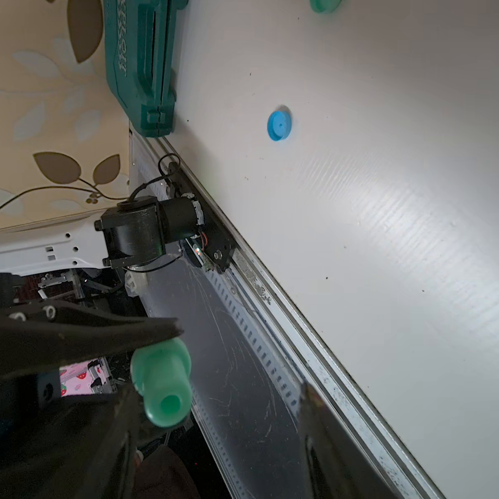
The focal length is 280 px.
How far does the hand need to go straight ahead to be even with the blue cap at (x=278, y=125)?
22.2 cm
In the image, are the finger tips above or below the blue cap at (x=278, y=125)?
below
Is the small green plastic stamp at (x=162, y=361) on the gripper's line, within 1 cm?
no
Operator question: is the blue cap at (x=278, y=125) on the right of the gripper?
yes
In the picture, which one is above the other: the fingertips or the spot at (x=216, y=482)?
the fingertips
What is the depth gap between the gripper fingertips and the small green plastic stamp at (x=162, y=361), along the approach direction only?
1.9 cm
